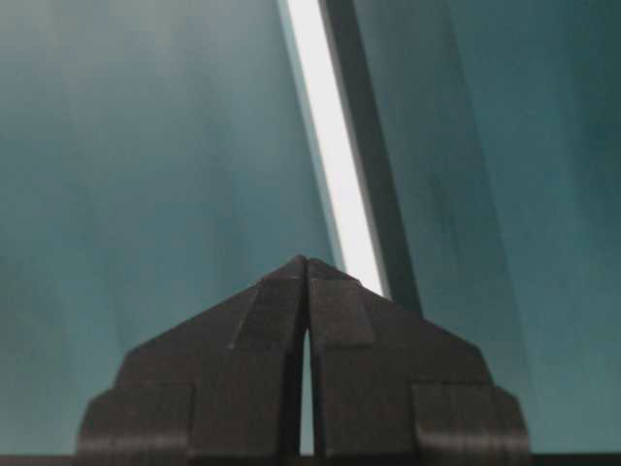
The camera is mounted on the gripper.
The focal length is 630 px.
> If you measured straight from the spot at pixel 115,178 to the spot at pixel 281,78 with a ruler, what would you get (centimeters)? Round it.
Approx. 12 centimeters
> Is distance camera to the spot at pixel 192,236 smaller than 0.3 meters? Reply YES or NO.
NO
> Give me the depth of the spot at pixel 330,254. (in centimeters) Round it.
Approx. 36 centimeters
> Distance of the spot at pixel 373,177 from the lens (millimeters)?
Approx. 356 millimeters
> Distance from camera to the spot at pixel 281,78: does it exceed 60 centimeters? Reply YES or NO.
NO
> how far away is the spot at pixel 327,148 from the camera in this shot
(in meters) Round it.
Approx. 0.36 meters
